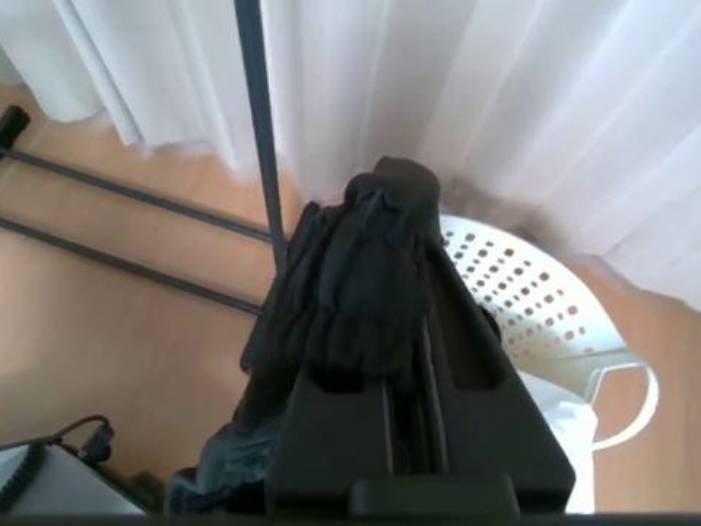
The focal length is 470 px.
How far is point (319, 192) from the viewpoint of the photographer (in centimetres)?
111.6

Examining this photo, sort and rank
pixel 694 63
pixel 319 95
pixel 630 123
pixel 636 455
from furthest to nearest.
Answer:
pixel 636 455, pixel 319 95, pixel 630 123, pixel 694 63

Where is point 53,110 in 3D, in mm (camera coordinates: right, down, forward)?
(-691, -356, 1104)

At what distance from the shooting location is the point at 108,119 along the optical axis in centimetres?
119.0

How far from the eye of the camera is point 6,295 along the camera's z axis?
0.995 m

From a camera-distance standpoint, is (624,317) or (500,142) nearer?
(500,142)

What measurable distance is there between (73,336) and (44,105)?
542 mm

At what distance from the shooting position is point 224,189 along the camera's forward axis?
1.141m

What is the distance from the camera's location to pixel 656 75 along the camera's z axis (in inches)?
24.31

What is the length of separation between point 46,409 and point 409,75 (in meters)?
0.913

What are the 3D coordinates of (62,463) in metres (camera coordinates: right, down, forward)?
(-0.404, 0.282, 0.663)

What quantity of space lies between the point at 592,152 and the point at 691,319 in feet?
2.006

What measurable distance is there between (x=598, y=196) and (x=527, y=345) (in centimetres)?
30.8

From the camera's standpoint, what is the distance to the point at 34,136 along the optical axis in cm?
115.2

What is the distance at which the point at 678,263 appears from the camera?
3.207 feet

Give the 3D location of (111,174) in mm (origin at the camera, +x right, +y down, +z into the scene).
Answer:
(-566, -211, 1131)

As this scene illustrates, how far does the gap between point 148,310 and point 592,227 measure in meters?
0.943

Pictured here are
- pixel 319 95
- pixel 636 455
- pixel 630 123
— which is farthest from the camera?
pixel 636 455

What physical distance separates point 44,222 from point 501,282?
99.7 cm

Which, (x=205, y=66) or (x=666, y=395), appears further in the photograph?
(x=666, y=395)

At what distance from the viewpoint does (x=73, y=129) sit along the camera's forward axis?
117.0 cm

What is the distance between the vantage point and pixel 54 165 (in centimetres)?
111.3

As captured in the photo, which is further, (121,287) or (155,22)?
(121,287)
